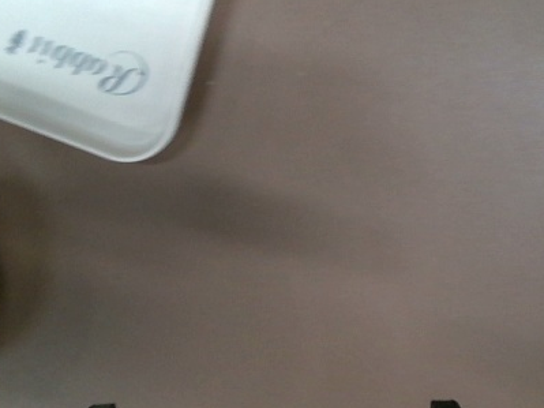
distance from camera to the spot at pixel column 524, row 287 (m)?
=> 0.307 meters.
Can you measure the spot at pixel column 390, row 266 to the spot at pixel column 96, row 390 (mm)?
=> 229 millimeters.
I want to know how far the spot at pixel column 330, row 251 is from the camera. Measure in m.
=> 0.325 meters.
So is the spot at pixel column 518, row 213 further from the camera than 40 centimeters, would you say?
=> No.
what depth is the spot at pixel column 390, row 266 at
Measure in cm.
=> 32.0 centimeters.
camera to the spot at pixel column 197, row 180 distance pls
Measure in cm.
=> 33.1 centimeters.
